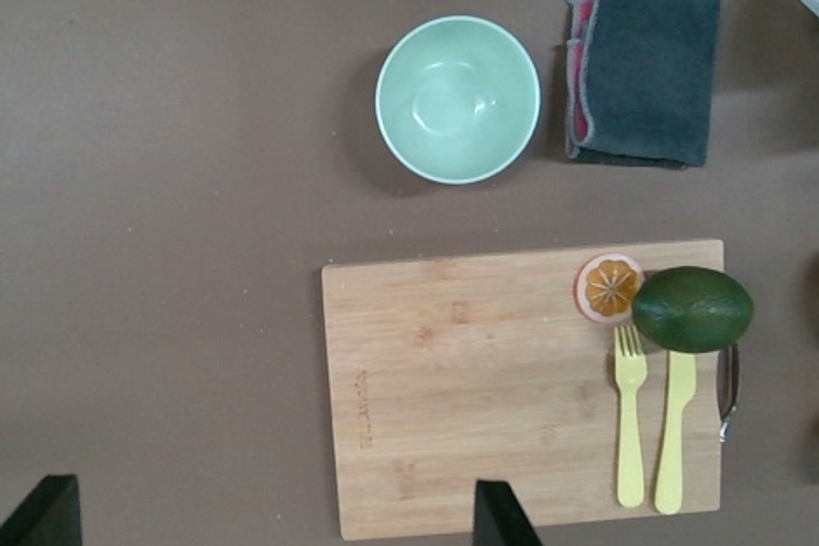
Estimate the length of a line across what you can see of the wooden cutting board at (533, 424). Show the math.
Real span ≈ 23.6 cm
Opposite edges: (521, 253), (541, 524)
Apparent span = sqrt((541 - 521)^2 + (524 - 253)^2) = 272 px
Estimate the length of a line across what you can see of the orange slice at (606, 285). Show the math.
Real span ≈ 5.6 cm
Opposite edges: (594, 320), (618, 255)
Apparent span = sqrt((618 - 594)^2 + (320 - 255)^2) = 69 px
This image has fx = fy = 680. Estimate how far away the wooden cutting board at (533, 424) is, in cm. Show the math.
Depth = focal length * real span / apparent span = 680 * 23.6 / 272 = 59.0 cm
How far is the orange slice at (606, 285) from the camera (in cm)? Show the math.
Depth = focal length * real span / apparent span = 680 * 5.6 / 69 = 55.2 cm
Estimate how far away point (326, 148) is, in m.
0.545
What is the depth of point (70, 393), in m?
0.570
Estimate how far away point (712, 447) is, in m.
0.568
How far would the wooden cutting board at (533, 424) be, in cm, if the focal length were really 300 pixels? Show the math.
Depth = focal length * real span / apparent span = 300 * 23.6 / 272 = 26.0 cm
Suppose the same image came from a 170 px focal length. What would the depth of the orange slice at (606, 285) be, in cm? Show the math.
Depth = focal length * real span / apparent span = 170 * 5.6 / 69 = 13.8 cm
